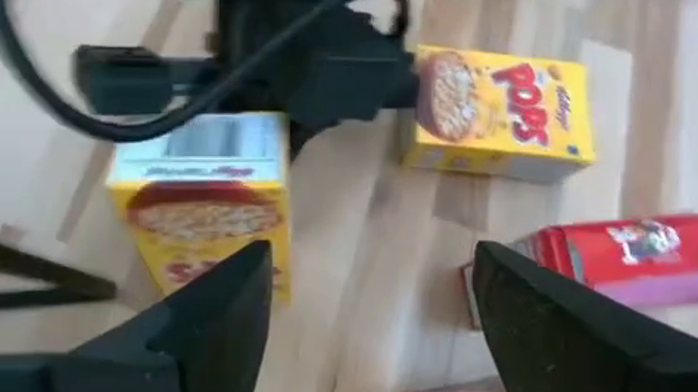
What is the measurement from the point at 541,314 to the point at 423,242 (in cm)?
24.4

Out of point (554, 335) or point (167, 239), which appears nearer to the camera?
point (554, 335)

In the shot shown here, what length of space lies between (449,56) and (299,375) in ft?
0.735

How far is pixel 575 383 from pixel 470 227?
26.2cm

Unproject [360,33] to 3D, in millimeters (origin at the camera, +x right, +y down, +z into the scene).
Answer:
(5, -69, 200)

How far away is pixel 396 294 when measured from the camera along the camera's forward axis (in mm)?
310

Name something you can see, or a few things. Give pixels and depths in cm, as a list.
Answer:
- red box [628,260]: 19.9 cm

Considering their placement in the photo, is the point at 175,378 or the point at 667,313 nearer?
the point at 175,378

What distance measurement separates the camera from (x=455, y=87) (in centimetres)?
31.0

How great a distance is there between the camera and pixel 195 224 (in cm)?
20.3

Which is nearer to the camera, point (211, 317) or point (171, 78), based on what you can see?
point (211, 317)

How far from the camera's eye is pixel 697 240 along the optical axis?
0.670 ft

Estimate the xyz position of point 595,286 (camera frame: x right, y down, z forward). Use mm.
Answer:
(99, 36, 196)

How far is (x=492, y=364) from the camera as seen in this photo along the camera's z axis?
11.97 inches

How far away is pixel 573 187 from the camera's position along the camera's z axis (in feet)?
1.134

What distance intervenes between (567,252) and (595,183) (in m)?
0.172

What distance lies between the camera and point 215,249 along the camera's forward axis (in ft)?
0.732

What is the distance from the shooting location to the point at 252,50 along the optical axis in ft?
0.699
